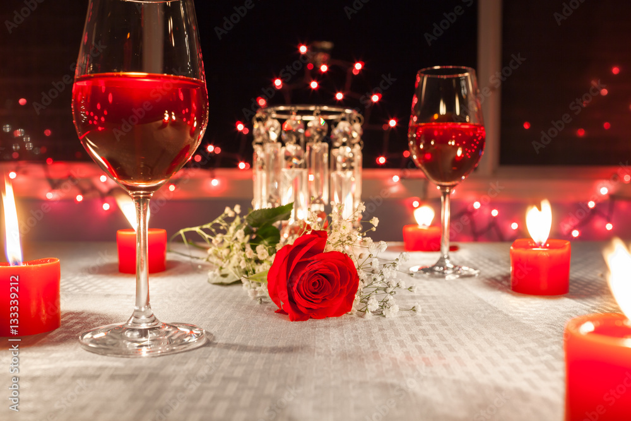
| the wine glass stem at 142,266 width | 0.8 cm |
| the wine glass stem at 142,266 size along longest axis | 8.2 cm |
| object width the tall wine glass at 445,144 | 6.7 cm |
